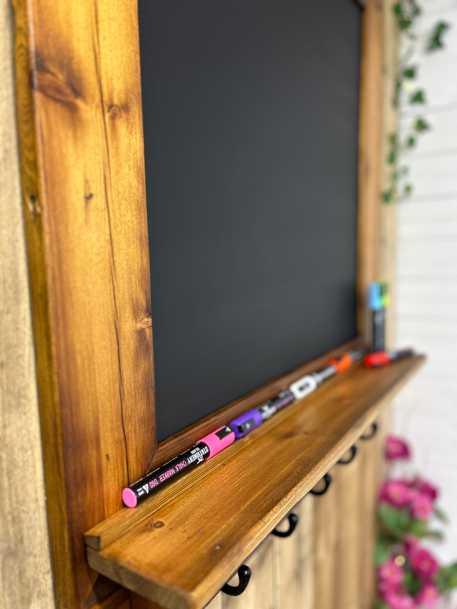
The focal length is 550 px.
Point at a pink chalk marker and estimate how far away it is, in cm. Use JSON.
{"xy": [178, 466], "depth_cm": 43.2}
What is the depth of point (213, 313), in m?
0.497
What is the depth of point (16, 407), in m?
0.364
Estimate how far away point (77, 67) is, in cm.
35.4
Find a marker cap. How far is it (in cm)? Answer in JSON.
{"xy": [219, 440], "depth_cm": 47.5}
